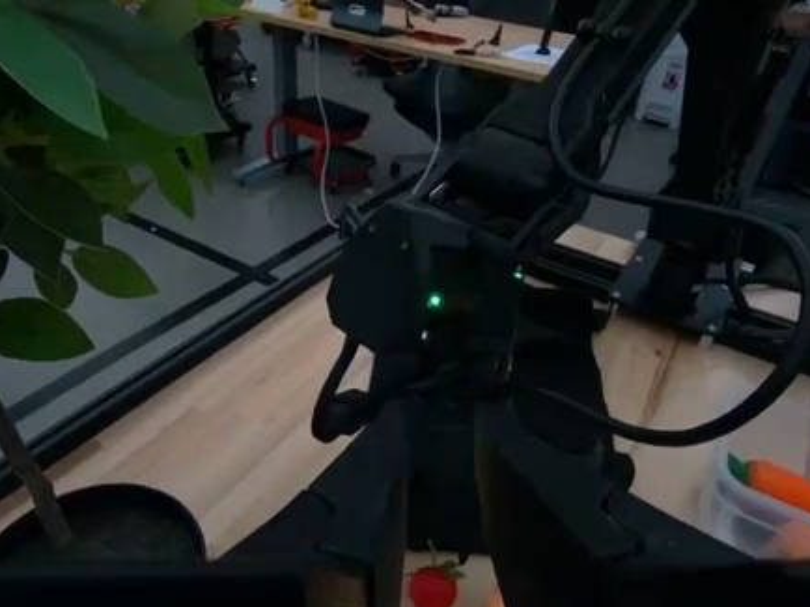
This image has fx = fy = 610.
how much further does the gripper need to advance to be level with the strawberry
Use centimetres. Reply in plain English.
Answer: I'd say 22.4 cm.
